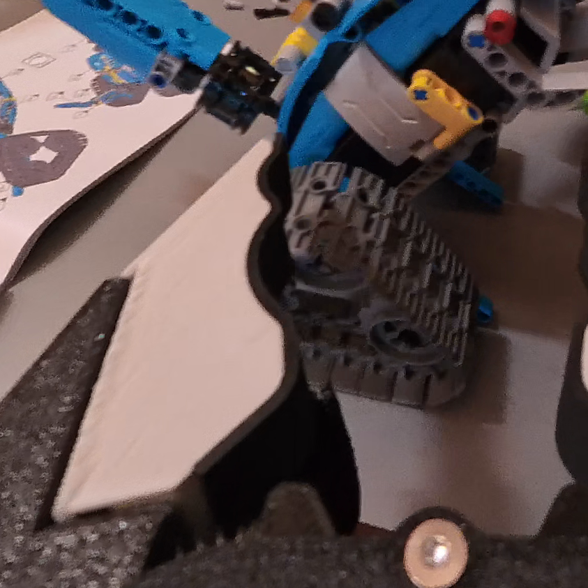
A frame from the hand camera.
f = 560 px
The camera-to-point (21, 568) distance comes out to 6.8 cm.
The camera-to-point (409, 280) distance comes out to 16.8 cm.
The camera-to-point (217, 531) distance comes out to 7.6 cm.
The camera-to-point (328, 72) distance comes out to 15.7 cm.
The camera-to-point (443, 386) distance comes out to 20.5 cm.
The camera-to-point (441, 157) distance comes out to 16.6 cm.
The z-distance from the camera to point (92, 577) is 6.6 cm.
